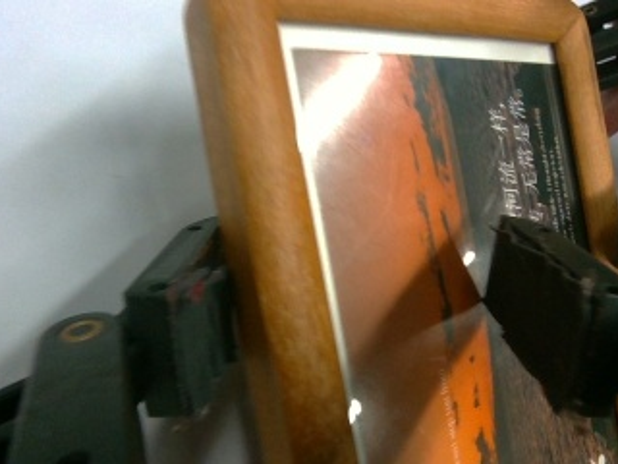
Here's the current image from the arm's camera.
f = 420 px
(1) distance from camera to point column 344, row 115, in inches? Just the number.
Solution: 3.2
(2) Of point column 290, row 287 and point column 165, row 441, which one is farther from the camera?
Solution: point column 165, row 441
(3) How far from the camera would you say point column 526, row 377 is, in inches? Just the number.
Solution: 3.7
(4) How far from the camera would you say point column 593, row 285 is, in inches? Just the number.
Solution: 2.5
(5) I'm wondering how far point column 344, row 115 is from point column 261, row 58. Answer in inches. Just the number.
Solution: 0.7
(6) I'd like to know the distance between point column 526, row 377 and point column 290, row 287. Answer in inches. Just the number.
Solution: 2.5
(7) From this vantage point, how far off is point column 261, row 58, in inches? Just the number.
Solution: 2.8
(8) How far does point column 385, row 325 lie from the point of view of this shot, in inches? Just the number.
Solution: 3.1
